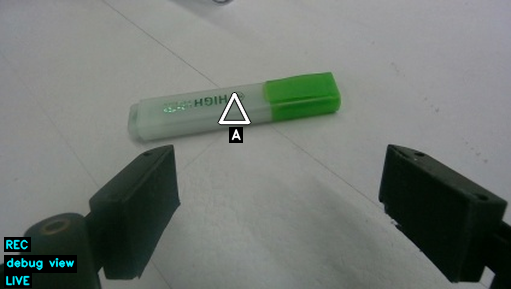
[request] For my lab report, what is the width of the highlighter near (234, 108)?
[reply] roughly 2.4 cm
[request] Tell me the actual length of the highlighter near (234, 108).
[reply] Best guess, 12.0 cm.
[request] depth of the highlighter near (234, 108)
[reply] It's 14.7 cm away.
